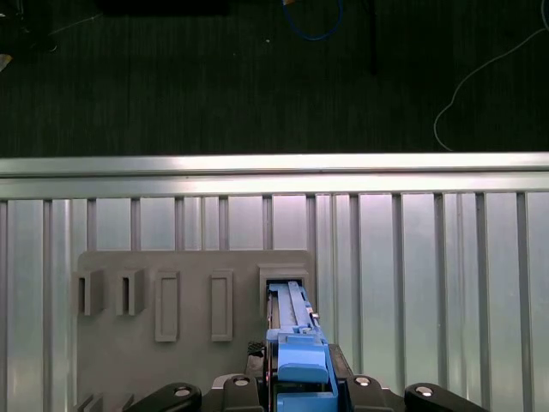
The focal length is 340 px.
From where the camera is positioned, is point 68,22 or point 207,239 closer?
point 207,239

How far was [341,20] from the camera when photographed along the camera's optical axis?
3.838 feet

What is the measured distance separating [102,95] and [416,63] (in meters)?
1.086

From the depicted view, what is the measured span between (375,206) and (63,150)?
1161 millimetres

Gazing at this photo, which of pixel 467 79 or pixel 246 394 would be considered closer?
pixel 246 394

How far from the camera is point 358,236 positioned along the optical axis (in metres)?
0.313

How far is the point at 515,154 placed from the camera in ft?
1.037

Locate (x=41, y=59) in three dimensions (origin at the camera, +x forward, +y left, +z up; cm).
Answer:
(112.6, 78.3, 50.6)

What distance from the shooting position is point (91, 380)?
0.964 feet

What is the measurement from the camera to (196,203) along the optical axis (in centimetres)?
30.7

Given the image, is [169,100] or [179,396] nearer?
[179,396]

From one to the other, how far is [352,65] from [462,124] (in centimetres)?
43.8

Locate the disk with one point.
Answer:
(291, 322)

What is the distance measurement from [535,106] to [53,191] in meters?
1.482

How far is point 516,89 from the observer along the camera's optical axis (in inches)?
47.00

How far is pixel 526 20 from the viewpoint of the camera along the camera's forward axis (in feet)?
3.949

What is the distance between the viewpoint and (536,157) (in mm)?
316

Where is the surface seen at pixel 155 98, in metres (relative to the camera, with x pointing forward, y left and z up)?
(1.141, 0.403, 0.379)
